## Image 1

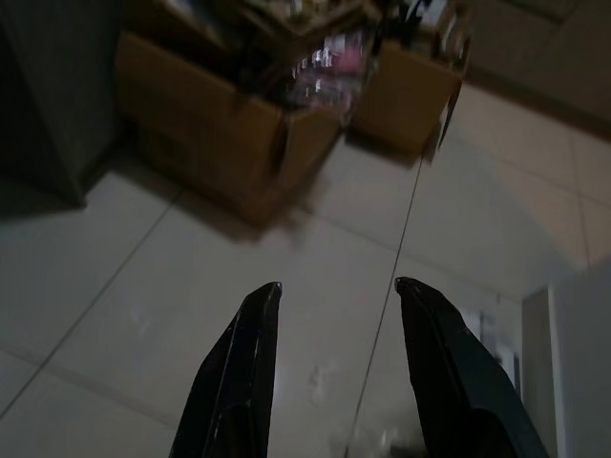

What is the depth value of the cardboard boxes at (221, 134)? 76.0 centimetres
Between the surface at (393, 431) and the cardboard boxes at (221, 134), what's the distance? 66.8 centimetres
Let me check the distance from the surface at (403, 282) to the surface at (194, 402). 7.3 centimetres
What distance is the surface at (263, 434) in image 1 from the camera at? 7.9 centimetres
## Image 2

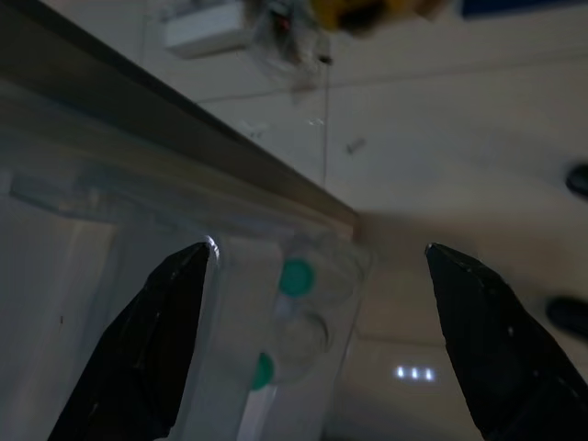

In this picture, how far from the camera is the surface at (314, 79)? 89.3 centimetres
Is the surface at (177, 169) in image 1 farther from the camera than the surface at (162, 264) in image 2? yes
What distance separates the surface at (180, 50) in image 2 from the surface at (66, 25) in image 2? 95.9 centimetres
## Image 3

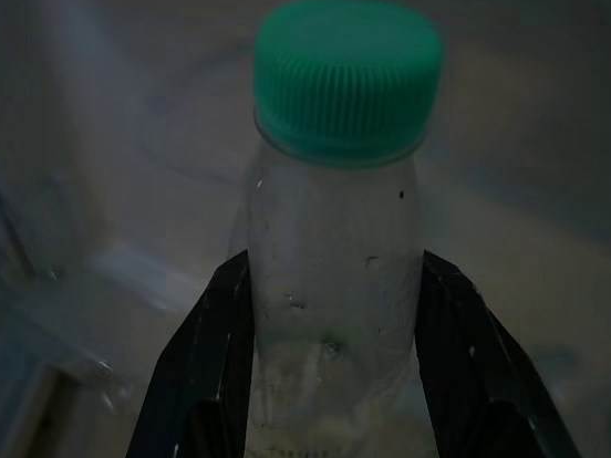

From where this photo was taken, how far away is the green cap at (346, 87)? 6.3 centimetres
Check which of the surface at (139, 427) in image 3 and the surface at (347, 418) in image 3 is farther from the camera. the surface at (347, 418) in image 3
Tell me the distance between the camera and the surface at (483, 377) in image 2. 8.1 centimetres
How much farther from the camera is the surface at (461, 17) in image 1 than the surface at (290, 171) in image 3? 95.9 centimetres
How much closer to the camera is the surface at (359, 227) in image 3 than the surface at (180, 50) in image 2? 88.6 centimetres
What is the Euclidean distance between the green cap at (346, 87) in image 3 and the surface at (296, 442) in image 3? 8.9 centimetres
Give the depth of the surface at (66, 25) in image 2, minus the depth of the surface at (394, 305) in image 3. 2.3 centimetres
